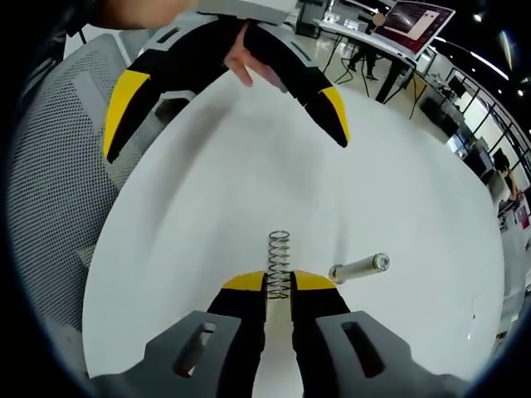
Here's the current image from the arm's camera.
The physical width of the spring @ (280, 249) comes out to 1.6 centimetres.
The range from the camera to the spring @ (280, 249) is 13.4 centimetres.
Looking at the white counter @ (249, 182) and the metal pin @ (358, 268), what sits nearer the lens is the metal pin.
Between the metal pin @ (358, 268) and the white counter @ (249, 182), the distance is 11.8 centimetres.
